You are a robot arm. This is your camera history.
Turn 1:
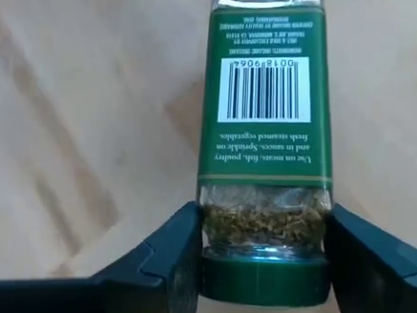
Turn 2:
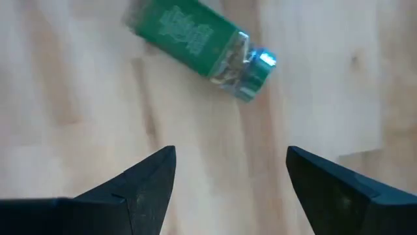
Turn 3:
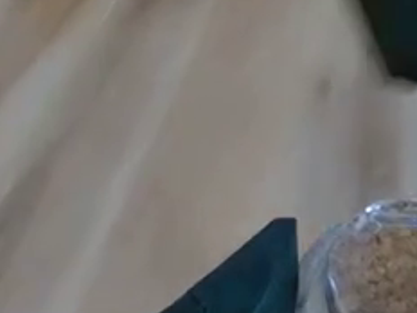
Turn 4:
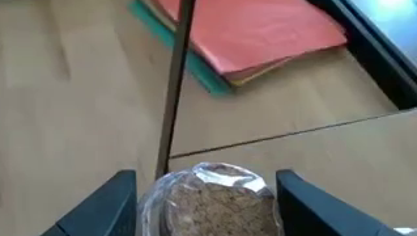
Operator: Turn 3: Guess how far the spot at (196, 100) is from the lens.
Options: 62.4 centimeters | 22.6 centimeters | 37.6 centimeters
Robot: 22.6 centimeters
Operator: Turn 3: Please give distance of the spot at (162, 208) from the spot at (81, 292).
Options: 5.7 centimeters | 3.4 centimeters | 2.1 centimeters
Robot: 3.4 centimeters
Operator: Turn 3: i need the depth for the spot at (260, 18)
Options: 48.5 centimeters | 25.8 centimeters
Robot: 25.8 centimeters
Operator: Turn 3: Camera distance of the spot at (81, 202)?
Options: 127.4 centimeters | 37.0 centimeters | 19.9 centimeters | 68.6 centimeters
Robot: 19.9 centimeters
